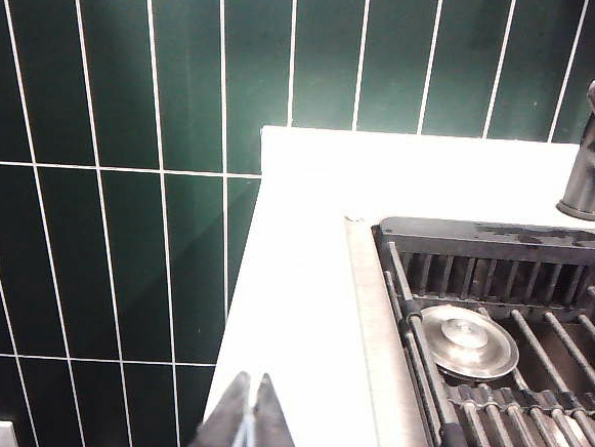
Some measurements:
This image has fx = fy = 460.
> Left or right of the gripper: the round metal drain cover near column 467, row 337?
A: right
B: left
A: right
> left or right of the gripper, the dark drying rack near column 516, row 375?
A: right
B: left
A: right
> If the hand keeps moving straight where it points, how far until the fingertips are level with the round metal drain cover near column 467, row 337?
A: 35.7 centimeters
B: 21.7 centimeters
B: 21.7 centimeters
> Advance the TCP 9.4 centimeters along its approach direction: would it remain short of the dark drying rack near column 516, row 375?
A: Yes
B: No
A: Yes
